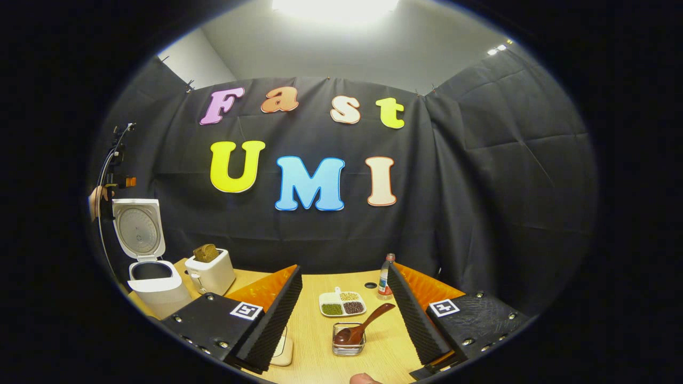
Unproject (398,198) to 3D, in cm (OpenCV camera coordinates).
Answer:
(30.9, 2.2, 91.3)

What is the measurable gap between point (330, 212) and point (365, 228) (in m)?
0.202

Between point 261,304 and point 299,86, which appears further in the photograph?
point 299,86

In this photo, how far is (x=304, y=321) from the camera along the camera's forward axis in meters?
0.369

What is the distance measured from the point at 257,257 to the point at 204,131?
879 mm

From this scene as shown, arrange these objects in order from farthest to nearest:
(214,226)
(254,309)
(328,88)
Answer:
1. (328,88)
2. (214,226)
3. (254,309)

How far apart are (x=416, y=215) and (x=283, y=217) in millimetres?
700

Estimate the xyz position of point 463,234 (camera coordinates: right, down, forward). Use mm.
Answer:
(588, 217, 658)

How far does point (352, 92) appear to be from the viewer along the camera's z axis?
929mm

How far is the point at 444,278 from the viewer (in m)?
0.655

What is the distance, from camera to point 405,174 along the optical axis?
36.58 inches

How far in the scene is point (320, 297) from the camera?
0.504 m

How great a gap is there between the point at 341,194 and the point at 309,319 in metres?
0.648

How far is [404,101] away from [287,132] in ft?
2.836

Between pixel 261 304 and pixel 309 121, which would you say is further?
pixel 309 121

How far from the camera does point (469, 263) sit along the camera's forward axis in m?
0.582

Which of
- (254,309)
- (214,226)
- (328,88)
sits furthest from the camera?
(328,88)

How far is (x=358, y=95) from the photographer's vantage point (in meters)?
0.935

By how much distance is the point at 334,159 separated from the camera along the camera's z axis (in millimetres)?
860

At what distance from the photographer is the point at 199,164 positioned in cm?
68.9

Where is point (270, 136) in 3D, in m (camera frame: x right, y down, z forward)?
(-0.384, -0.352, 0.801)

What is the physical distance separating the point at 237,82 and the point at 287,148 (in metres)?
0.752
